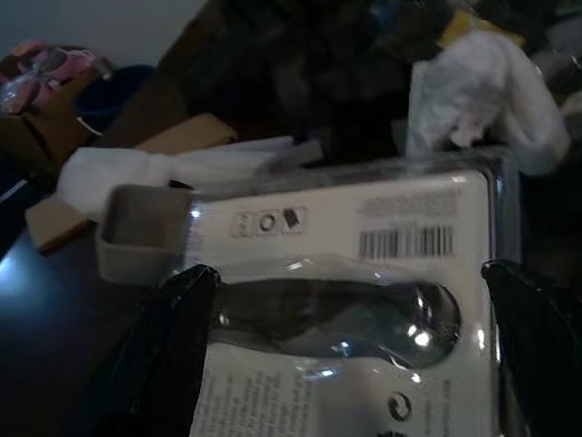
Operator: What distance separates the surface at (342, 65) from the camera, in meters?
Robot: It's about 0.275 meters away.
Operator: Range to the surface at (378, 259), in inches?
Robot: Roughly 6.0 inches from the viewpoint.
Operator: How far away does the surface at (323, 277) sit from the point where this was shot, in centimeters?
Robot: It's 16.0 centimeters away.
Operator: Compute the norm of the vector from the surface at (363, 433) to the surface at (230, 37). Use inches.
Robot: Approximately 10.8 inches.
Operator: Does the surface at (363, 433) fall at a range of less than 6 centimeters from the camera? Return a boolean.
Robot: False
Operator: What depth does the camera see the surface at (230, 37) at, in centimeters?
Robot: 32.1 centimeters from the camera.
